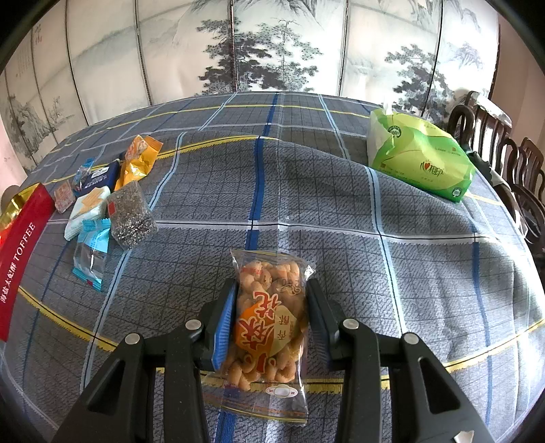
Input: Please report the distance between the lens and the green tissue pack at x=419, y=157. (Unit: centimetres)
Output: Looks like 17.1 centimetres.
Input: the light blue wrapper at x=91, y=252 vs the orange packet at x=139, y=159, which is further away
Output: That's the orange packet.
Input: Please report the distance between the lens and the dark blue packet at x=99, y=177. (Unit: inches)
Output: 7.7 inches.
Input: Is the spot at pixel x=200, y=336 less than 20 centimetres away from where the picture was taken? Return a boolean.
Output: true
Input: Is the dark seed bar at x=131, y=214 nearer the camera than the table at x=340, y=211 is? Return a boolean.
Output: true
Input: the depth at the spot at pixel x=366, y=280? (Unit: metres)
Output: Roughly 0.128 metres from the viewpoint.
